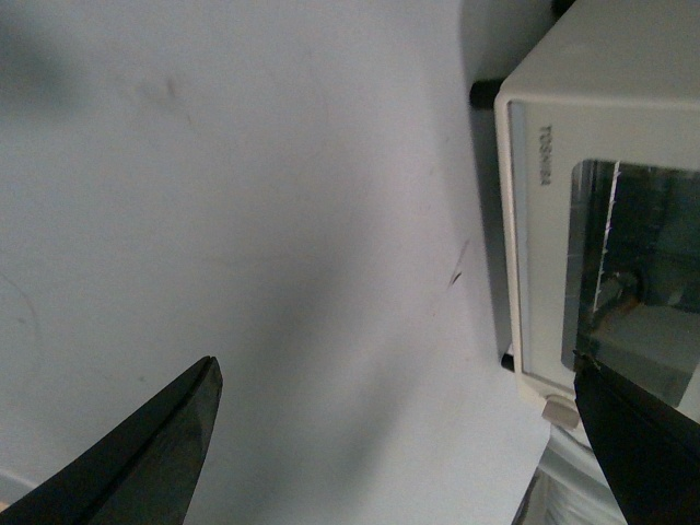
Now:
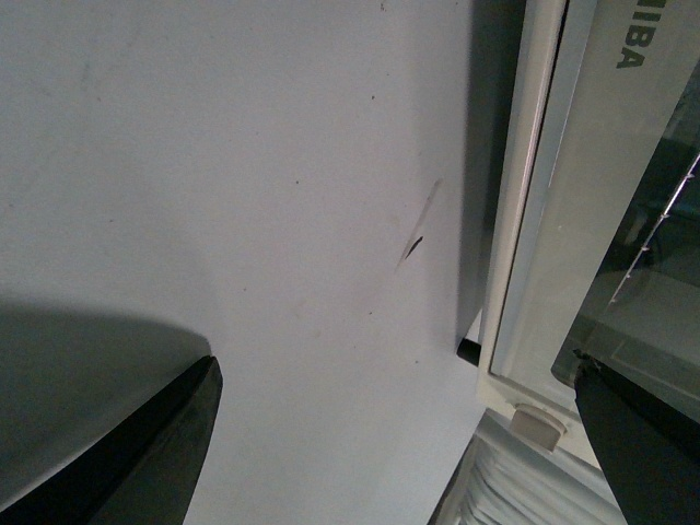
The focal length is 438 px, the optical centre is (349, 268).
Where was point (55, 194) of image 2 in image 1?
[339, 253]
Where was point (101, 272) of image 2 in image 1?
[344, 278]
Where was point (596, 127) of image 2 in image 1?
[541, 210]
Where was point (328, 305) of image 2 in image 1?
[413, 305]
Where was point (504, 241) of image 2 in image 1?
[511, 272]
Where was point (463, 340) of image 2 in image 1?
[504, 355]
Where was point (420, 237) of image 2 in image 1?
[460, 273]
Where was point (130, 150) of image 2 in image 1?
[356, 239]
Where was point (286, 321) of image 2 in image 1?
[395, 309]
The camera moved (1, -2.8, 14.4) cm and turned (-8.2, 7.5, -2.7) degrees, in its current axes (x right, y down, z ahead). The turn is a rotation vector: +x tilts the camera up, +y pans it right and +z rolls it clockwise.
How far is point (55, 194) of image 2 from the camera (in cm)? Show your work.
In image 1: (339, 253)
Lens distortion: small
Corrected for the turn = (339, 253) rotated by (8.2, -7.5, 2.7) degrees = (283, 187)
Shift in x = 283 - 55 = 228 px
Pixels from centre = 283 - 349 = -66 px
Depth = (focal length × move right - pixels from centre × move ahead) / shift = (438 × 1 - (-66) × 14.4) / 228 = (438 - (-950.4)) / 228 = 1388.4 / 228 = 6.1 cm
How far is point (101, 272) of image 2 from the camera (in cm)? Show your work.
In image 1: (344, 278)
Lens distortion: small
Corrected for the turn = (344, 278) rotated by (8.2, -7.5, 2.7) degrees = (287, 213)
Shift in x = 287 - 101 = 186 px
Pixels from centre = 287 - 349 = -62 px
Depth = (focal length × move right - pixels from centre × move ahead) / shift = (438 × 1 - (-62) × 14.4) / 186 = (438 - (-892.8)) / 186 = 1330.8 / 186 = 7.2 cm
